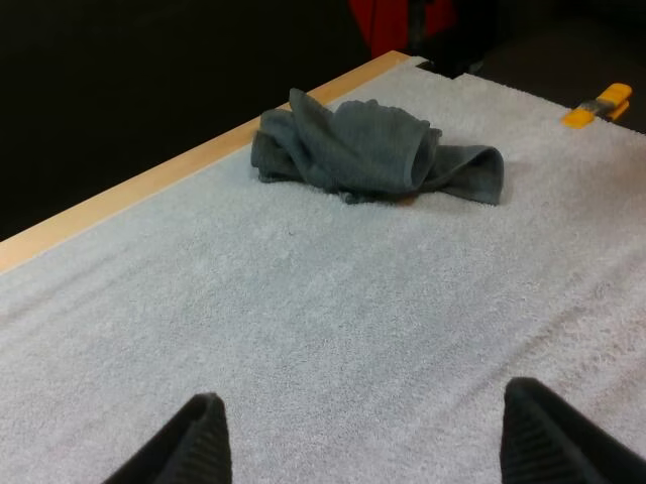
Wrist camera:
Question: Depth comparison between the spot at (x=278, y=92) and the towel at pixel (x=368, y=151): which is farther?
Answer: The more distant is the spot at (x=278, y=92).

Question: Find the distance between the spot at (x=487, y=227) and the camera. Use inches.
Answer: It's 23.0 in away.

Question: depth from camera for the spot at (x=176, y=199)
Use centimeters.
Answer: It's roughly 65.9 cm from the lens.

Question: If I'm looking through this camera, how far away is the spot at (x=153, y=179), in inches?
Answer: Its depth is about 26.8 in.

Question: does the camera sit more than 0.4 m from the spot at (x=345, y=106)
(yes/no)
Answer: Yes.

